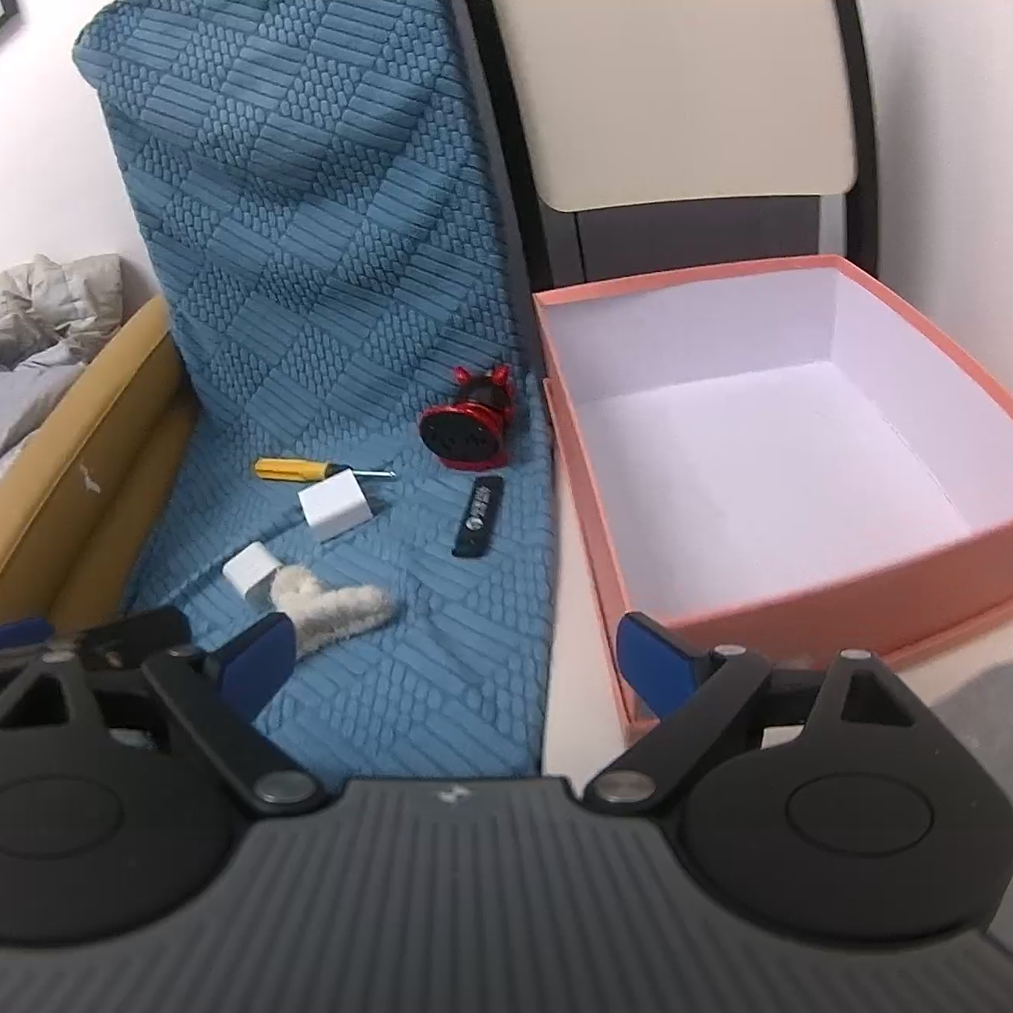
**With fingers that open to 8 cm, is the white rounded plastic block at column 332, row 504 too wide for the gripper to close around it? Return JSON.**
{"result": false}

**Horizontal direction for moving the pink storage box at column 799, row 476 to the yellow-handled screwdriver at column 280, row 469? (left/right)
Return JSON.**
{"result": "left"}

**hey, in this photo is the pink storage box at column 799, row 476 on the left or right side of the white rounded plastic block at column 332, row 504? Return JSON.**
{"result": "right"}

